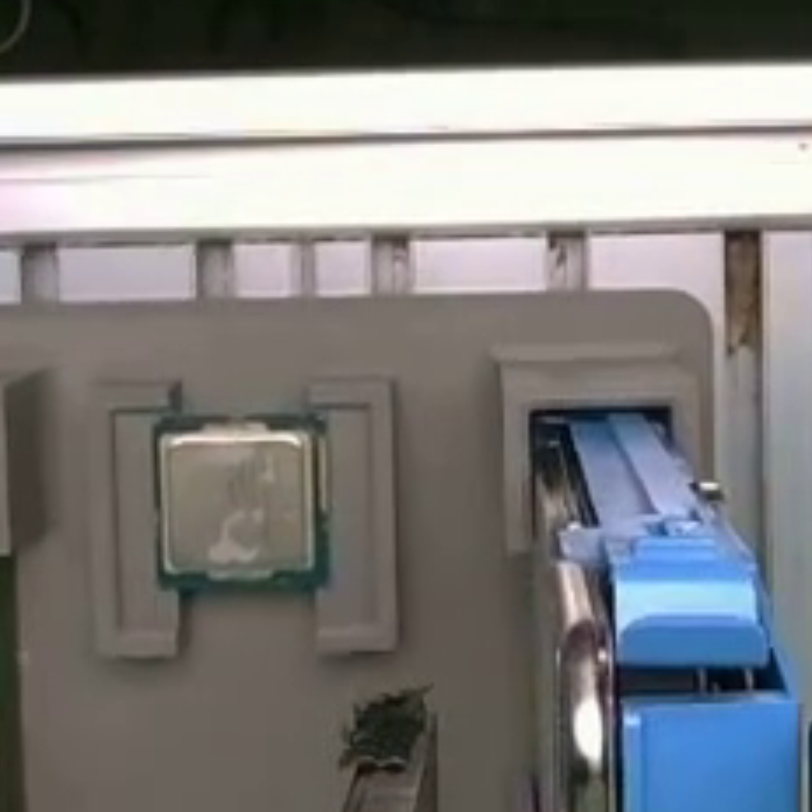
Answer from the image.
The processor chip @ (243, 502) is roughly 36mm across.
Of the grey fixture tray @ (453, 376) and the disk @ (684, 705), the camera is farther from the grey fixture tray.
Measured from the camera, the processor chip @ (243, 502) is 294mm away.
